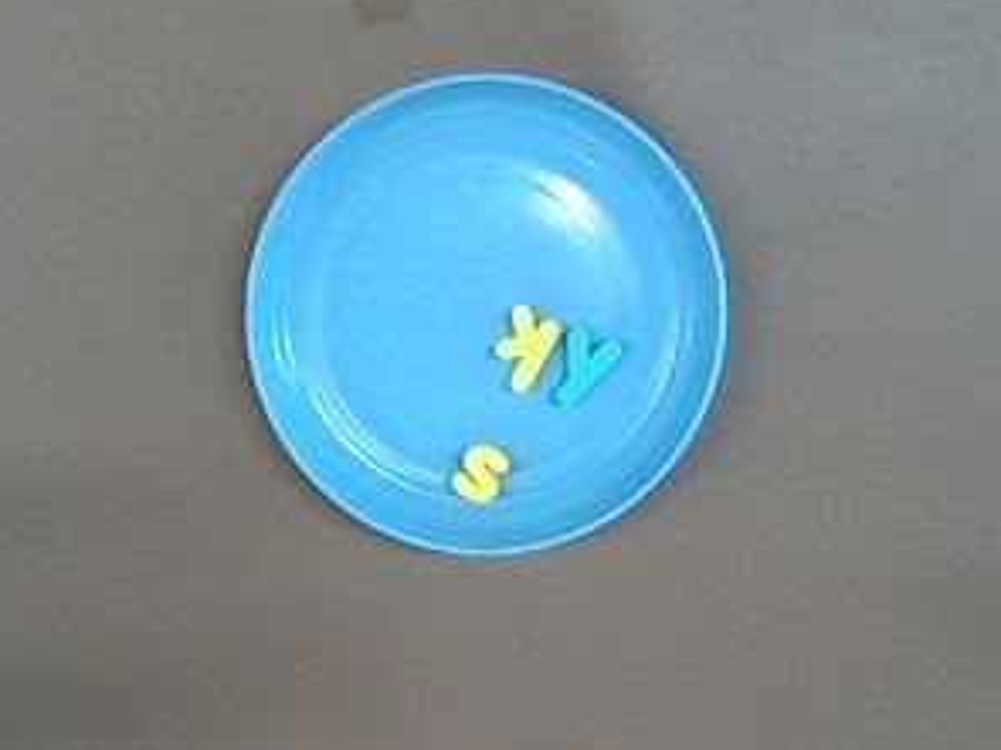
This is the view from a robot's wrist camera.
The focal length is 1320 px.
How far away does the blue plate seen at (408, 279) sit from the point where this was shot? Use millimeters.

556 mm

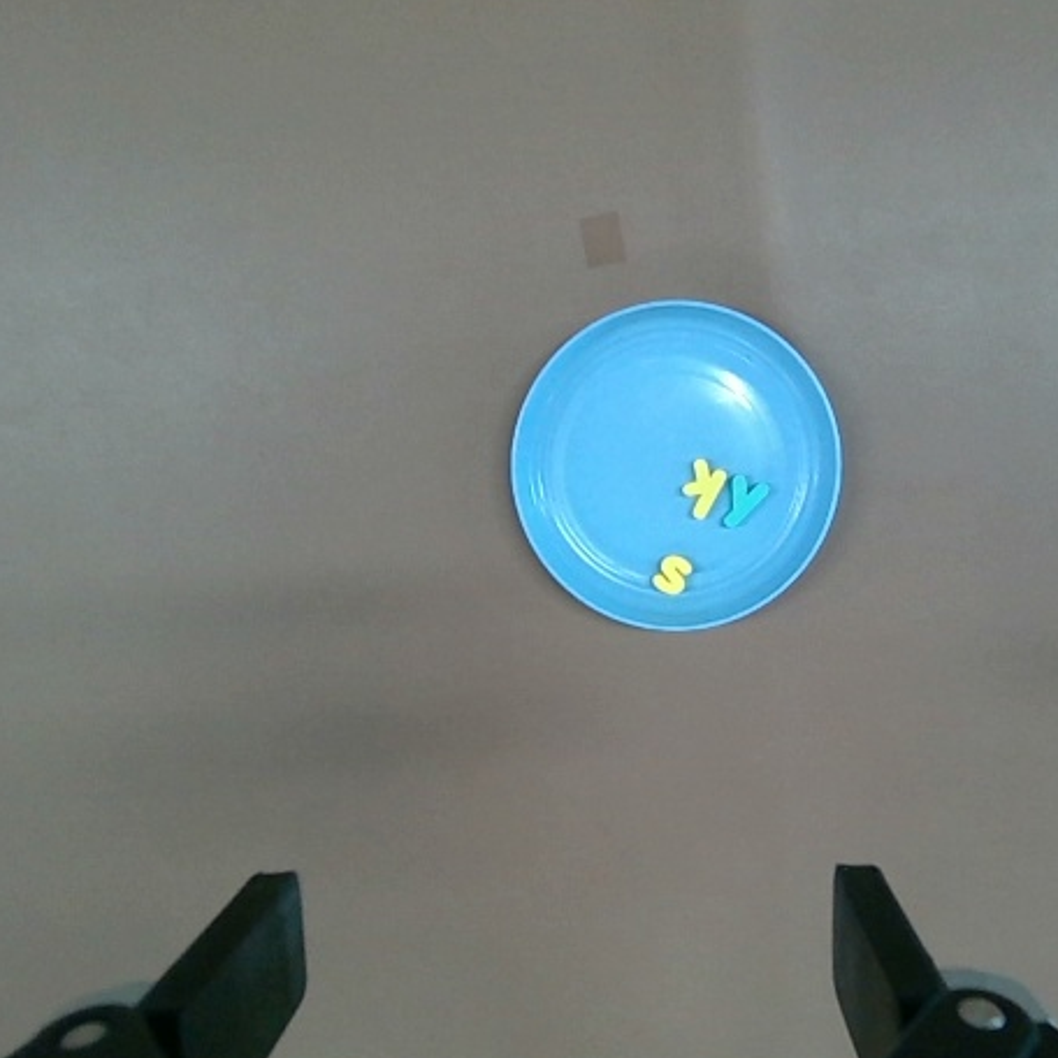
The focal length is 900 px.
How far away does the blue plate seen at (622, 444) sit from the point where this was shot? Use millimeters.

554 mm

